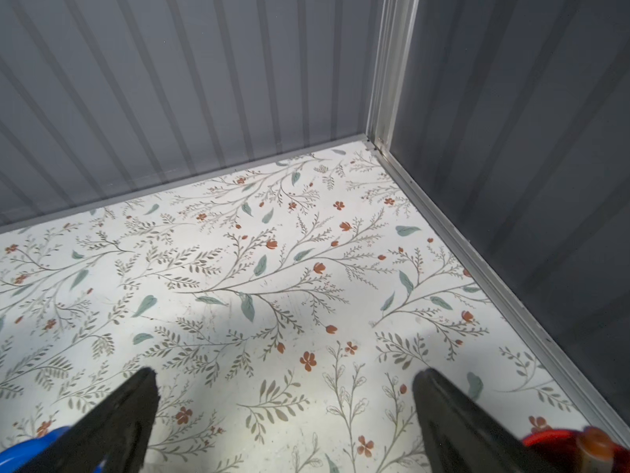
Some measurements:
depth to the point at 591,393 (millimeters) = 274
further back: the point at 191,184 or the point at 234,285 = point at 191,184
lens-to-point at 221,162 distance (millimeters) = 489
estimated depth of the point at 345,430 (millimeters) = 243
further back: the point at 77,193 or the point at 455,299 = point at 77,193
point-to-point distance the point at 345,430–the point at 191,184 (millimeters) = 410
